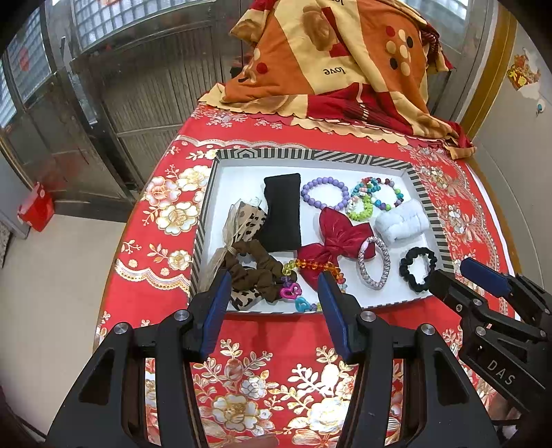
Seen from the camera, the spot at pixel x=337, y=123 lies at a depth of 41 centimetres.
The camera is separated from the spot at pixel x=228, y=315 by 22 centimetres.
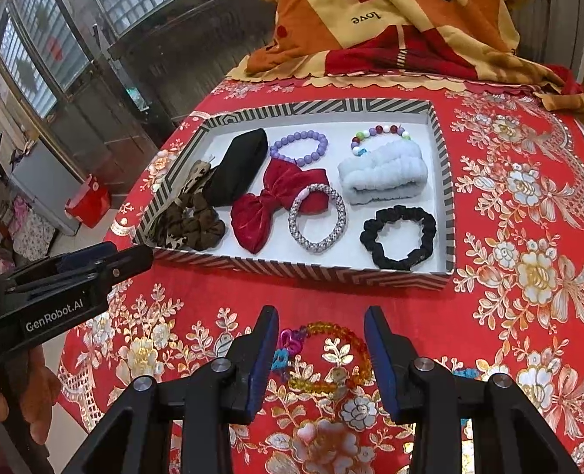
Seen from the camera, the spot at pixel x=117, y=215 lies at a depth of 37 centimetres.
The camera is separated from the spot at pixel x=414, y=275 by 17 centimetres.
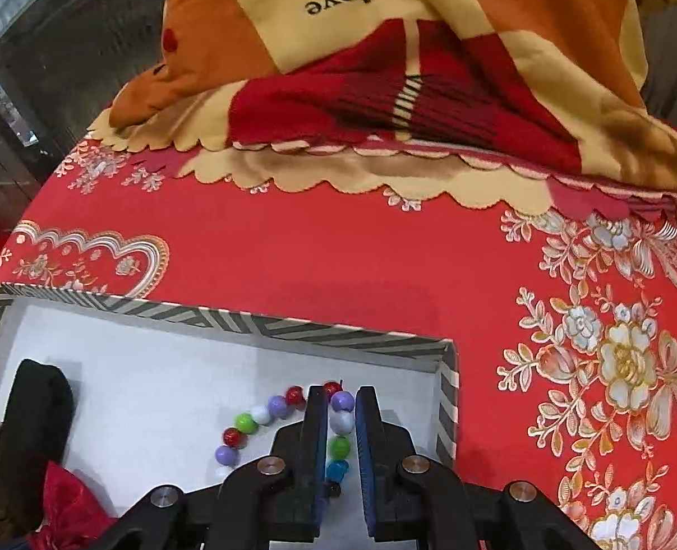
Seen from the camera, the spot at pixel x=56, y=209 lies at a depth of 28 centimetres.
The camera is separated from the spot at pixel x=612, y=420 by 13 centimetres.
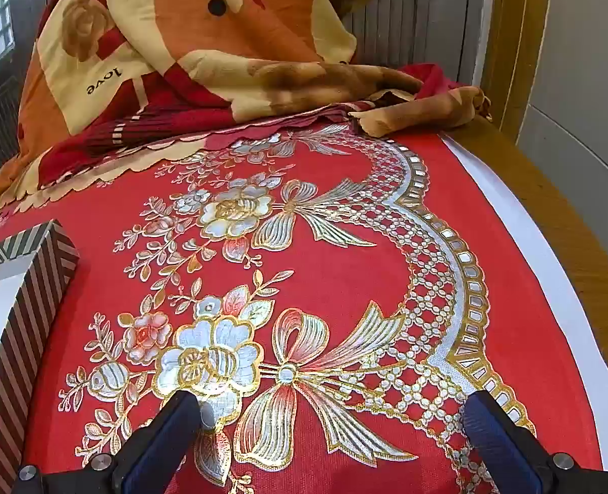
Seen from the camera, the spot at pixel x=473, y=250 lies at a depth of 16 centimetres.
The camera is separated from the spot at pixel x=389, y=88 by 31 centimetres.
